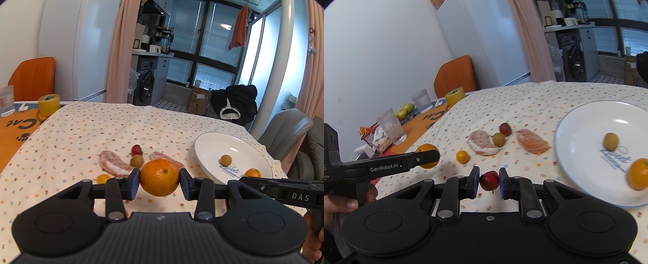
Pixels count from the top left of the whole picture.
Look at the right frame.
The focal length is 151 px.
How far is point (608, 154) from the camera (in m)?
0.17
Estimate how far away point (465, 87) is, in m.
1.11
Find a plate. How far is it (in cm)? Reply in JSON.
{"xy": [587, 166], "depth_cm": 17.6}
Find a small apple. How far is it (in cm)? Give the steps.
Pixel: (490, 180)
Edges: (486, 191), (493, 170)
Apparent span = √((493 − 486)² + (191 − 170)²) = 22 px
True span ≈ 1.9 cm
Depth = focal length × true span / apparent span = 151 × 1.9 / 22 = 13.0 cm
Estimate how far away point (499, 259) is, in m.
0.03
